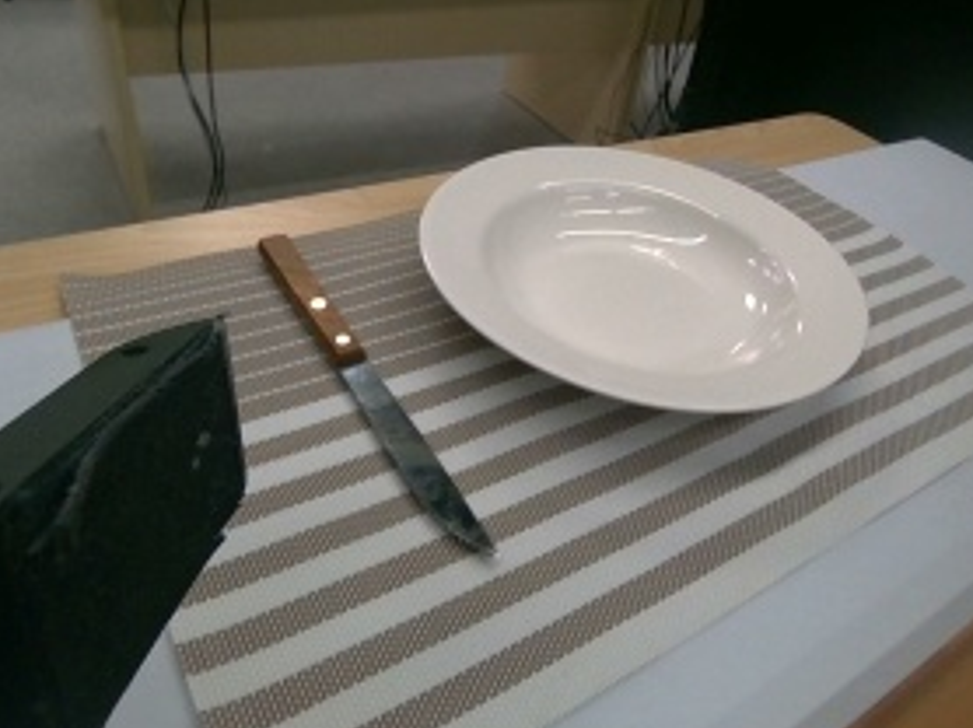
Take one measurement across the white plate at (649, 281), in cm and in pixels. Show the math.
Real size ≈ 20.5 cm
Opposite edges: (429, 207), (860, 351)
Size in the image = √((860 - 429)² + (351 - 207)²) = 454 px
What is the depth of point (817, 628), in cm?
25.4
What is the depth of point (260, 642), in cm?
22.2
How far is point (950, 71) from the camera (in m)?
0.81
